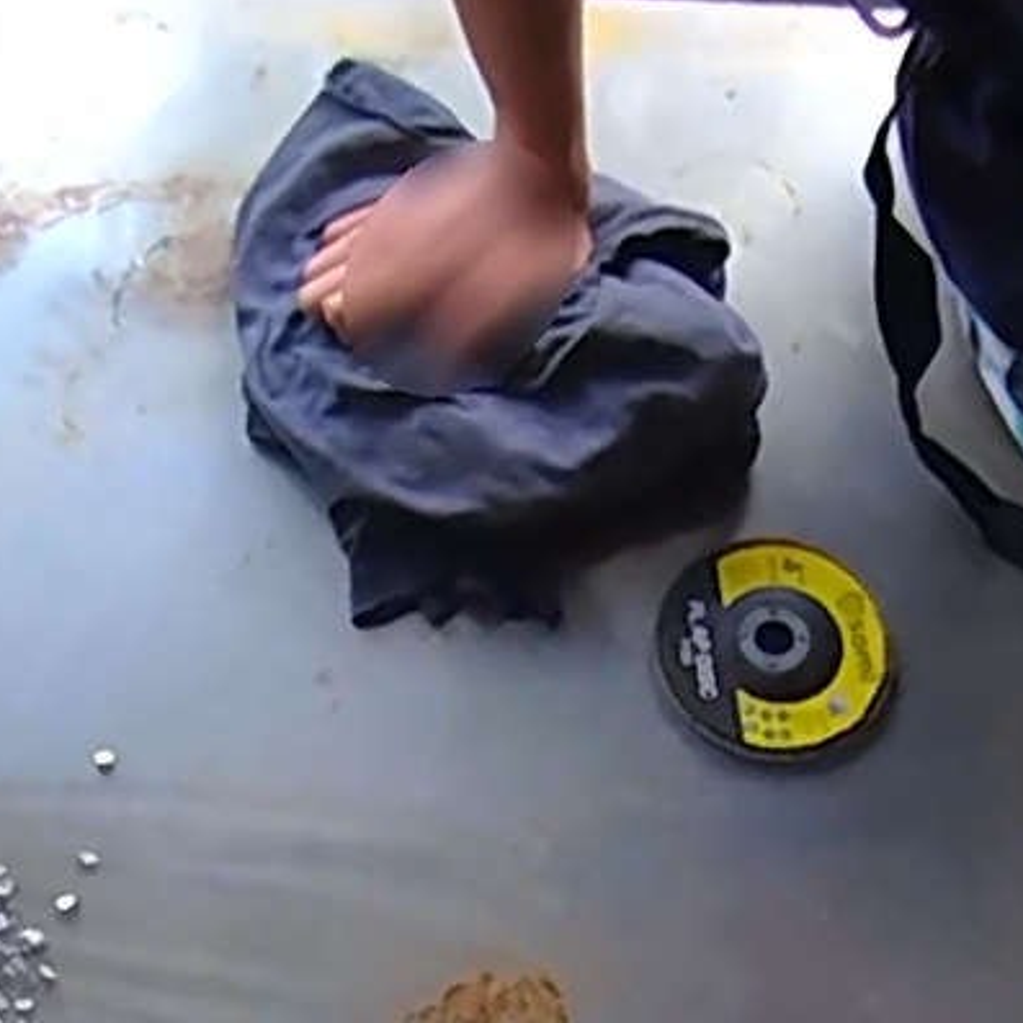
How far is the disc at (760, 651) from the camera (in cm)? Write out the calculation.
Edge pixels: (653, 651), (894, 651)
Actual size ≈ 9.6 cm
Size in the image = 894 - 653 = 241 px
Focal length ≈ 1490 px
Distance from the camera = focal length × actual size / size in the image = 1490 × 9.6 / 241 = 59.4 cm
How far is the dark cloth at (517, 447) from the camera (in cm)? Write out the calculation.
Edge pixels: (368, 61), (368, 630)
Actual size ≈ 25.2 cm
Size in the image = 630 - 61 = 569 px
Distance from the camera = focal length × actual size / size in the image = 1490 × 25.2 / 569 = 66.0 cm
